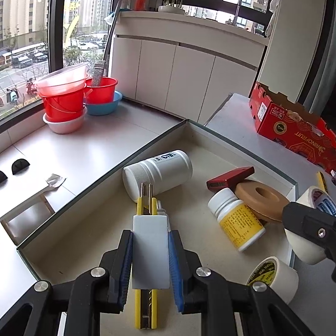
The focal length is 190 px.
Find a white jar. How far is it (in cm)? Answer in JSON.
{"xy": [157, 172], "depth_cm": 18.2}
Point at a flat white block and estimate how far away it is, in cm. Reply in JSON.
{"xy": [150, 251], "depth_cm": 11.3}
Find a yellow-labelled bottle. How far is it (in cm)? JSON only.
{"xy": [239, 220], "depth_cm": 16.1}
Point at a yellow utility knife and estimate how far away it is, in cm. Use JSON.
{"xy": [144, 308], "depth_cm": 12.1}
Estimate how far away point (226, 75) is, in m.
0.977
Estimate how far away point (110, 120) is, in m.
1.340
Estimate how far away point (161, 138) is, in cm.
24.0
